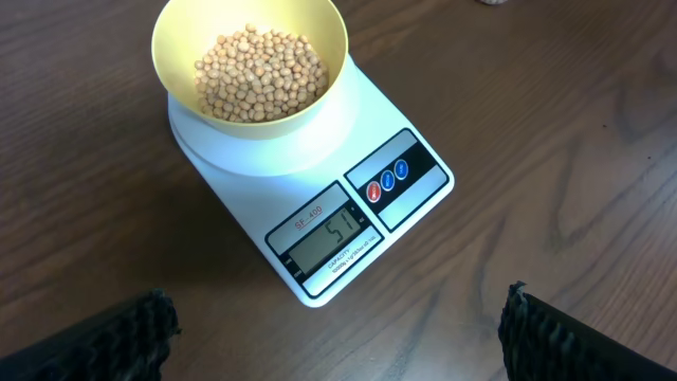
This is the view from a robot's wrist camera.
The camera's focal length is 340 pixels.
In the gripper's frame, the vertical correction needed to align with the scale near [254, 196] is 4 centimetres down.
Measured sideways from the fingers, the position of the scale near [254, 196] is 6 centimetres left.
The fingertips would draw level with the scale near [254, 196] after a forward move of 14 centimetres.
